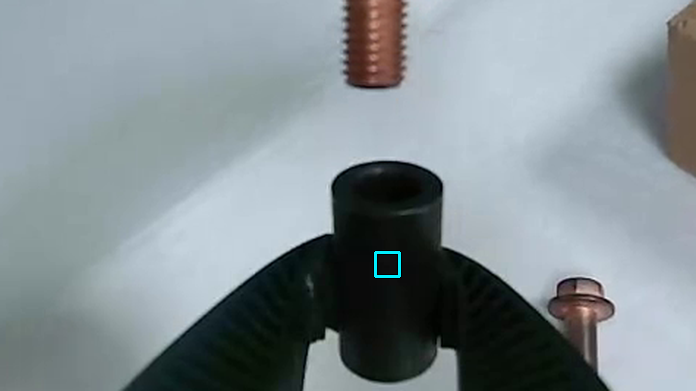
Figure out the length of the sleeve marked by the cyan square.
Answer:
Somewhere around 4.4 centimetres.
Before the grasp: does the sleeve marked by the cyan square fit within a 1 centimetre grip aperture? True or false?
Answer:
false
